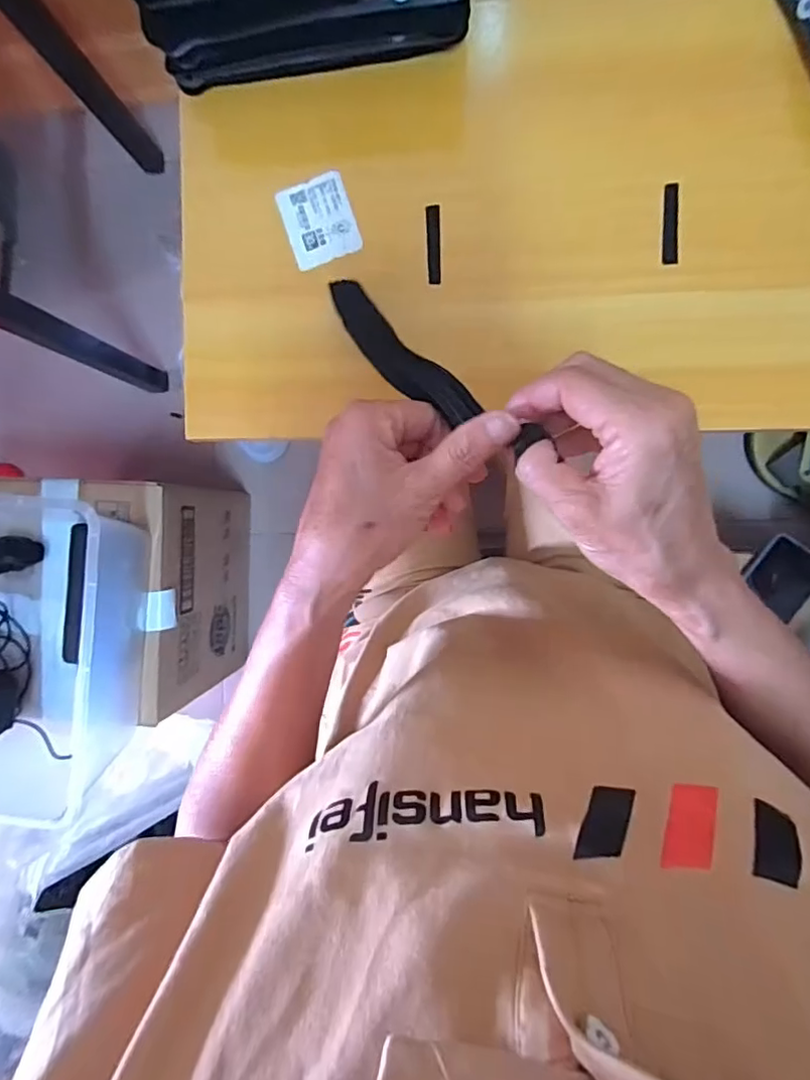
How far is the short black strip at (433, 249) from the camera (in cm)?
41.0
